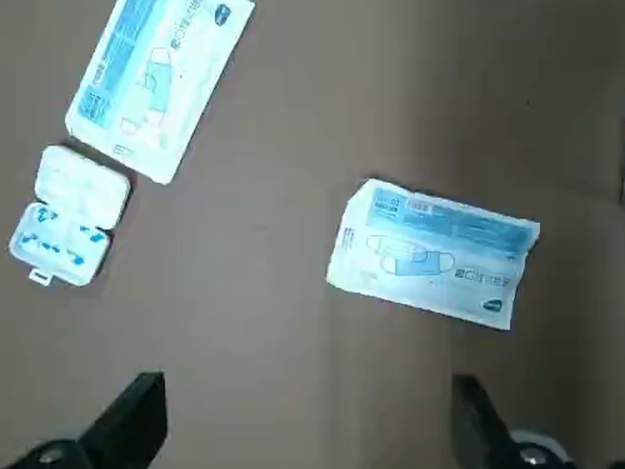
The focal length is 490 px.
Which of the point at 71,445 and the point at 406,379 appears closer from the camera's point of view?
the point at 71,445

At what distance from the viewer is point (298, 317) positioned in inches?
25.23

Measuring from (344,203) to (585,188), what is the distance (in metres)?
0.30

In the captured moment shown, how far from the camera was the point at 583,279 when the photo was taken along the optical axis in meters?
0.61

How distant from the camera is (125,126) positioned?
60.4 cm

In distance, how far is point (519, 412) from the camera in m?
0.64

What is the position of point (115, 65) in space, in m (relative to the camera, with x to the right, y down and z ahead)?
(-0.237, -0.204, 0.590)

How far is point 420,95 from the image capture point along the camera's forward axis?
0.58 m

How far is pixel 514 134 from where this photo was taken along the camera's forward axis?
0.58m

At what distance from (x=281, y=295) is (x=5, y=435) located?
44.1 centimetres

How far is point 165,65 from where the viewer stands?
587 millimetres

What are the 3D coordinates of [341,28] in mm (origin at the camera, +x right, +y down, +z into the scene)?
(35, -247, 573)

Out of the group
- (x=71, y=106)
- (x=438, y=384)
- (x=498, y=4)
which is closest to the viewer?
(x=498, y=4)

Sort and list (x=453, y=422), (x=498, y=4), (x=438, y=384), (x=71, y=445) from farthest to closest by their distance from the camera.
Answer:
(x=438, y=384) > (x=498, y=4) > (x=453, y=422) > (x=71, y=445)

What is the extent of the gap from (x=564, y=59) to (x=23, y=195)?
696 mm

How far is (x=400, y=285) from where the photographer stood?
61.3 cm

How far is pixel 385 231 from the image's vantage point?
0.60m

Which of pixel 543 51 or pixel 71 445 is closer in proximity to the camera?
pixel 71 445

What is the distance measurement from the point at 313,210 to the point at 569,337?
1.231 feet

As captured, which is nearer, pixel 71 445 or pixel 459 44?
pixel 71 445

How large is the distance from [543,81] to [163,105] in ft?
1.52

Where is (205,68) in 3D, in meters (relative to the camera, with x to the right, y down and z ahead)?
(-0.129, -0.201, 0.587)

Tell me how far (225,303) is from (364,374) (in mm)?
207
